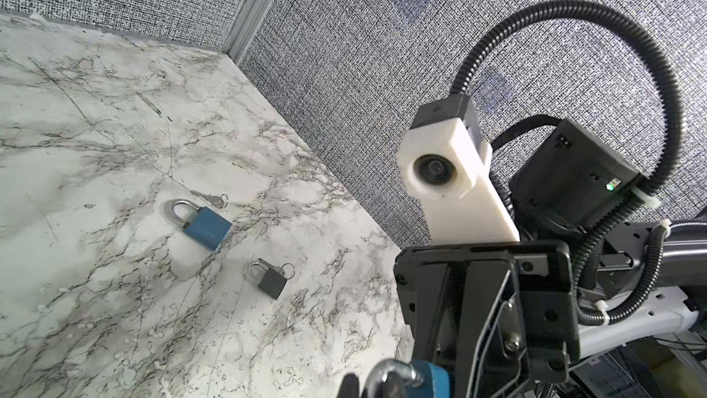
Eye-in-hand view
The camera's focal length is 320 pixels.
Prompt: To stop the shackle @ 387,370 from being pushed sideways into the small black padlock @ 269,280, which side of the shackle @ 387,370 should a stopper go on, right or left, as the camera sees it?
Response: left

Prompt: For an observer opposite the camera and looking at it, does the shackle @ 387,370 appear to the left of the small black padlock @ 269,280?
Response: yes

